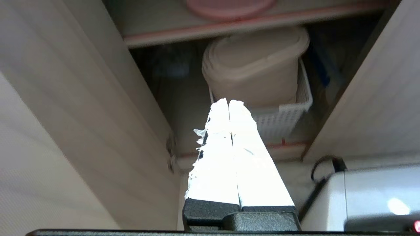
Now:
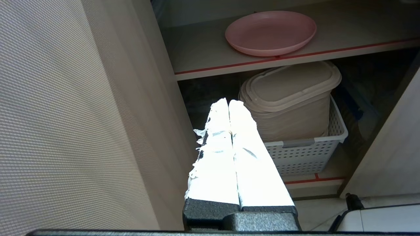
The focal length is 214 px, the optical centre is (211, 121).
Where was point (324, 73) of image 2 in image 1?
[292, 36]
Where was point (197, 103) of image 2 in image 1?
[167, 67]
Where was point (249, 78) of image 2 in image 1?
[212, 42]
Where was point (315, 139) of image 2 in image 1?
[279, 107]
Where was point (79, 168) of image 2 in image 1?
out of view
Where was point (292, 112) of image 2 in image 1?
[257, 80]
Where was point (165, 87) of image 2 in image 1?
[107, 56]
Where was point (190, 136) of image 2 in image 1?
[148, 107]
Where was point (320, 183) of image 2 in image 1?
[286, 148]
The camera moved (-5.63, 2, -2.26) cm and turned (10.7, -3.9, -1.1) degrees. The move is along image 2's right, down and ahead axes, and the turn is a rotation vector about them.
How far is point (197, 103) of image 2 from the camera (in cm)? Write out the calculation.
Match in image 1: (167, 67)
Lens distortion: small
With the camera's turn undone = (167, 67) rotated by (-10.7, 3.9, 1.1) degrees = (184, 108)
Disparity in x = 184 − 197 = -13 px
Pixels from centre = 184 − 211 = -27 px
Depth = (focal length × move right − pixels from centre × move ahead) ÷ disparity = (214 × (-5.63) − (-27) × (-2.26)) ÷ (-13) = (-1204.82 − 61.02) ÷ (-13) = -1265.84 ÷ (-13) = 97.4 cm
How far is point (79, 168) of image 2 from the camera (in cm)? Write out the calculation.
Match in image 1: out of view, so can't triangulate
Depth ≈ 17.0 cm
